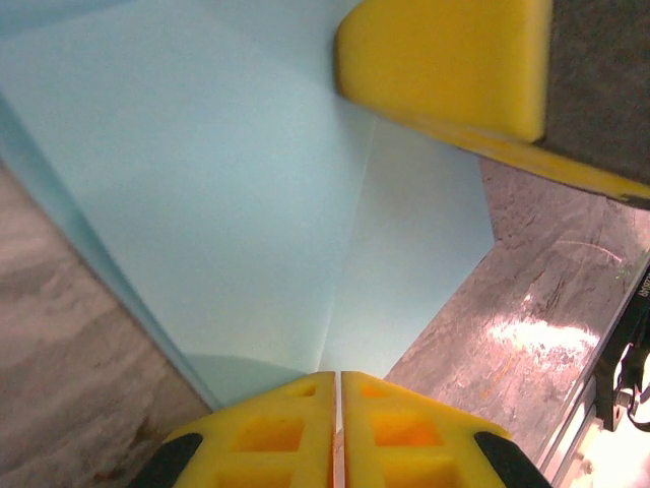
hand lateral shift for the paper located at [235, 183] (centimetres; count left as positive) = 1.8
Wrist-cam up/down from the tool axis toward the paper = up
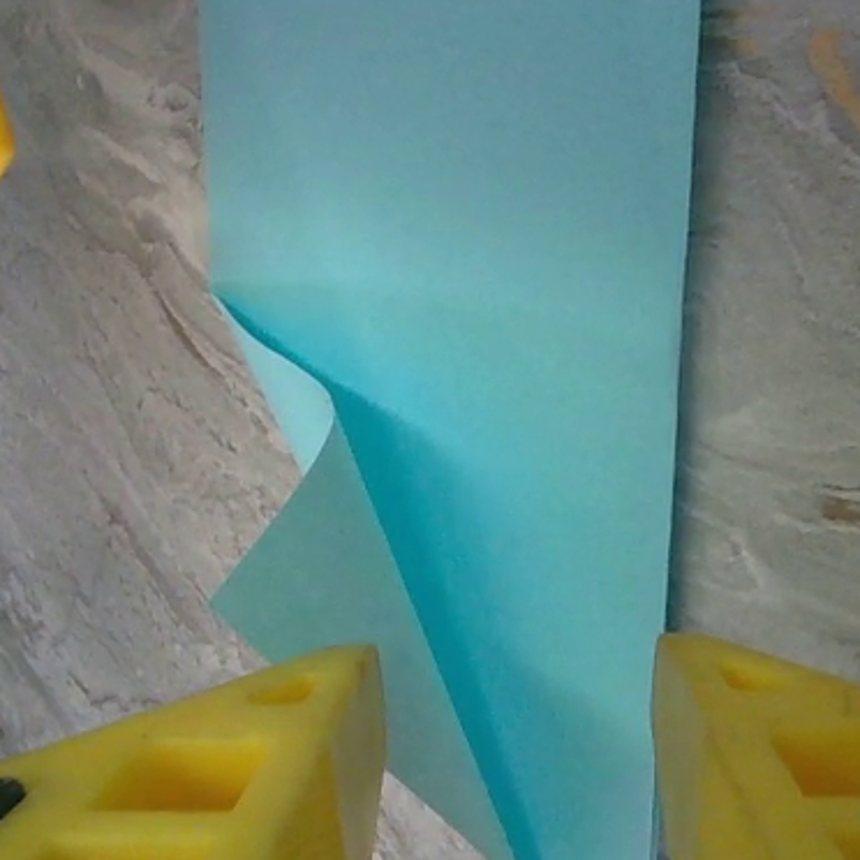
hand lateral shift for the paper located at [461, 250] (centimetres; use signs: + is left) = 0.8
Wrist-cam up/down from the tool axis toward the paper = up
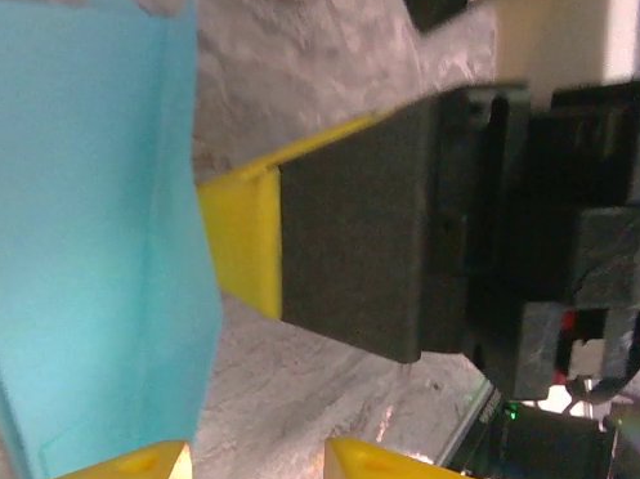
hand lateral shift for the folded blue paper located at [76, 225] (centimetres; use signs: + is left) = 4.9
Wrist-cam up/down from the tool axis toward the folded blue paper = up
